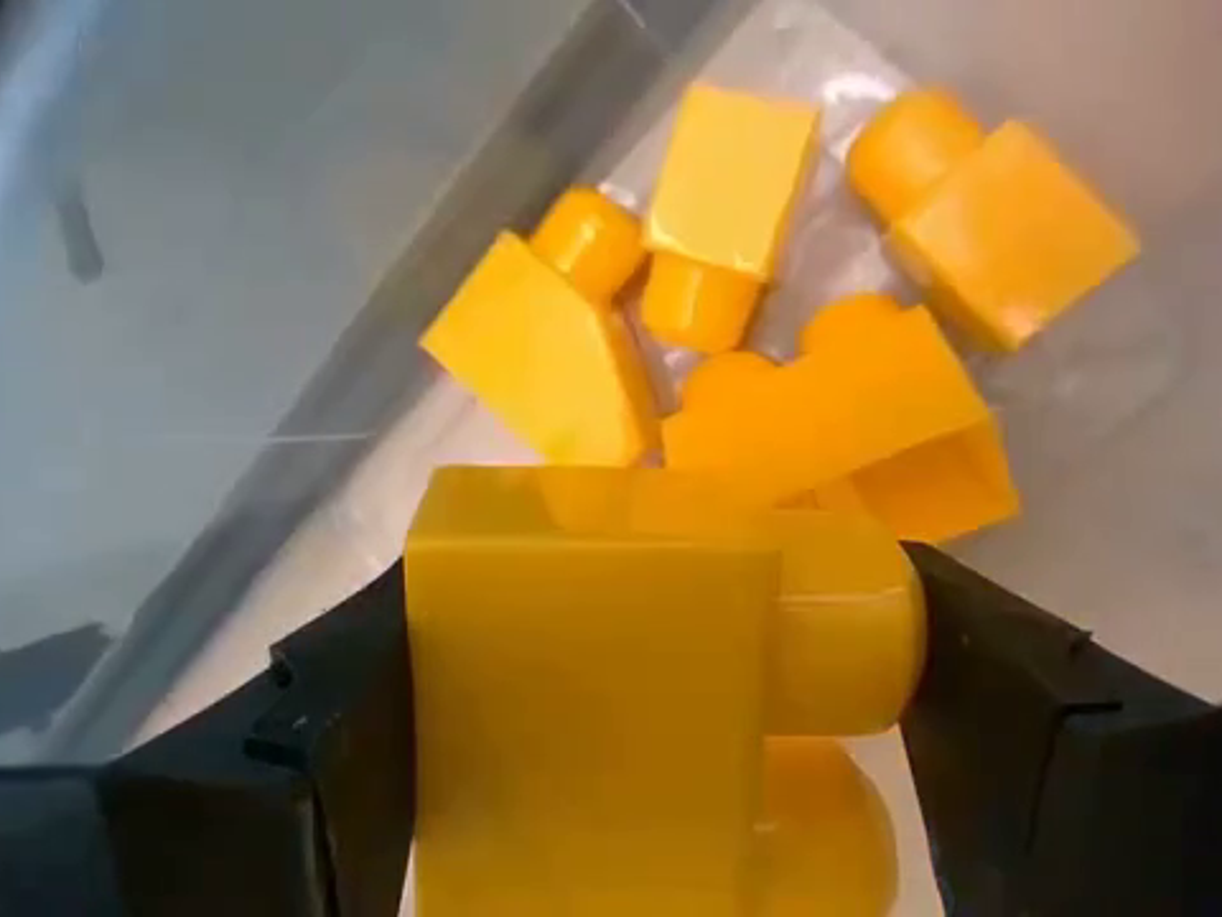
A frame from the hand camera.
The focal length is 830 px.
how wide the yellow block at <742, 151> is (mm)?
30mm.
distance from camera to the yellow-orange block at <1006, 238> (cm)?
16cm.
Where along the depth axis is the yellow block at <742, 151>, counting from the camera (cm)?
18cm.
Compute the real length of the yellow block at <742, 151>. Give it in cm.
6cm.
